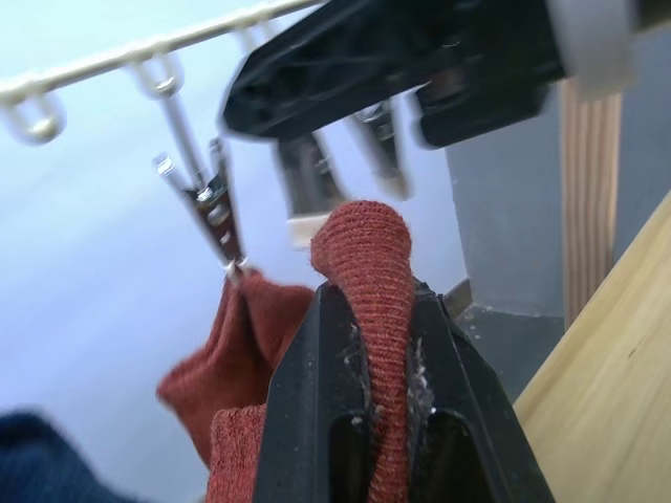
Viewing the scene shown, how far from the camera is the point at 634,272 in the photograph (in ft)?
1.073

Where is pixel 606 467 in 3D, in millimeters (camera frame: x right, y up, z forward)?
(161, -130, 241)

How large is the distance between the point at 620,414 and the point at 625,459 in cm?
3.1

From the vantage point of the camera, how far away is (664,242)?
326mm

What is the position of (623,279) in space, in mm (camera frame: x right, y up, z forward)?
(233, -25, 329)

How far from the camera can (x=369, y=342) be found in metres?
0.067

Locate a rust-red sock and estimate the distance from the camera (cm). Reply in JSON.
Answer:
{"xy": [367, 315], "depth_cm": 6.9}

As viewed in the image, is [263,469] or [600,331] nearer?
[263,469]

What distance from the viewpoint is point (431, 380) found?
0.059m

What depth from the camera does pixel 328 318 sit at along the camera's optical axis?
0.070 m

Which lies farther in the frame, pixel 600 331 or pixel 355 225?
pixel 600 331

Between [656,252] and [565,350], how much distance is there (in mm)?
110

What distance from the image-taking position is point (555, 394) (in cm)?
29.0

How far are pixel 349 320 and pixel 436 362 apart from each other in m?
0.016

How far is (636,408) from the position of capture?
26.4cm

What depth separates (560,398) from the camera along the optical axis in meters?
0.286

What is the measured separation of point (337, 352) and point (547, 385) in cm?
29.1

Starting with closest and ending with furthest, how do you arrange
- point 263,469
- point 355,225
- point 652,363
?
point 263,469, point 355,225, point 652,363
